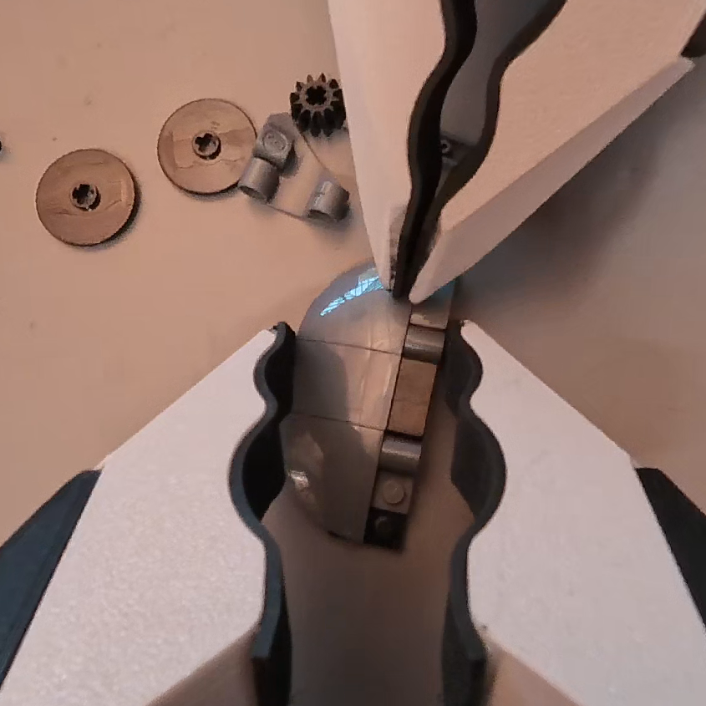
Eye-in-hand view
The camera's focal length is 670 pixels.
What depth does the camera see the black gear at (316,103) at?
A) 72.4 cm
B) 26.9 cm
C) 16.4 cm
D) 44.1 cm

C

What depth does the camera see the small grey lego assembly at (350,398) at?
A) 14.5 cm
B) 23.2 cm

A

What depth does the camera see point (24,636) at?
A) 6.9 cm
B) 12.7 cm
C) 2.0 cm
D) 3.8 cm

A

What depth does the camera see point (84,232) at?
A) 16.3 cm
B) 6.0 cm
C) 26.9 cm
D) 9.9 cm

A

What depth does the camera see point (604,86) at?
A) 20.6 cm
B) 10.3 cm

B

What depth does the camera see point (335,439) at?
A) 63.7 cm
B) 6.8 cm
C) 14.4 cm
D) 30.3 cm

C

